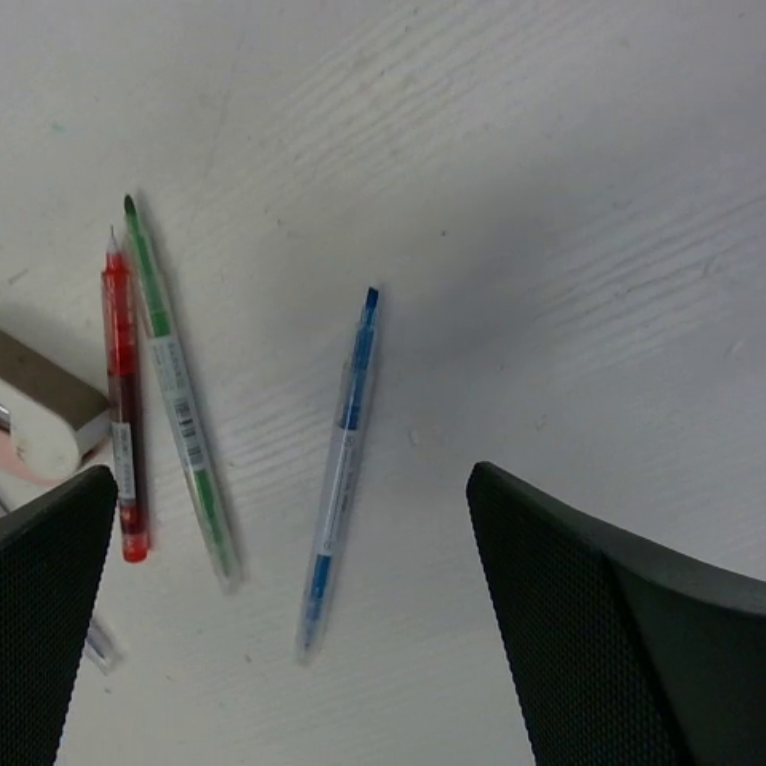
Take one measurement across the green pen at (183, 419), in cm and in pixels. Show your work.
True span ~ 14.5 cm
Edge pixels: (125, 197), (229, 589)
Span in the image = sqrt((229 - 125)**2 + (589 - 197)**2) = 406 px
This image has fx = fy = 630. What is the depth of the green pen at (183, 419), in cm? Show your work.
Distance from the camera = focal length * true span / span in the image = 630 * 14.5 / 406 = 22.5 cm
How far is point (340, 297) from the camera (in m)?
0.195
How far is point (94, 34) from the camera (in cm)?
18.5
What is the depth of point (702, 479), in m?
0.188
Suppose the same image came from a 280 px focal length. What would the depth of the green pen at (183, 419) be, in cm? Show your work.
Distance from the camera = focal length * true span / span in the image = 280 * 14.5 / 406 = 10.0 cm
